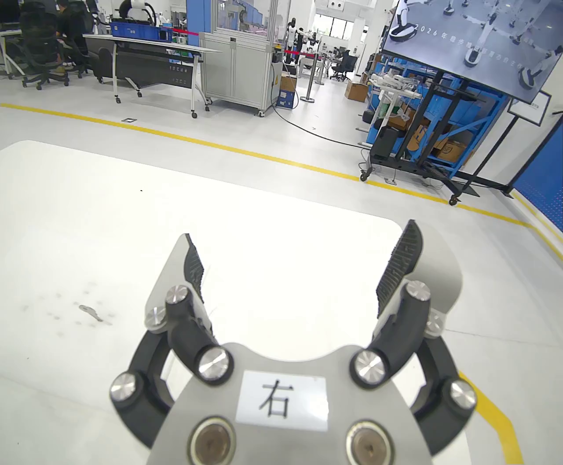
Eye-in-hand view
Report the depth value at pixel column 480, row 8. Answer in feet.
4.3
How far from the camera would you say pixel column 275, row 224 is, in feet?
1.4
In this image, is pixel column 150, row 57 over 5 ft away from the camera? Write 1 for yes and 0 for no.
1
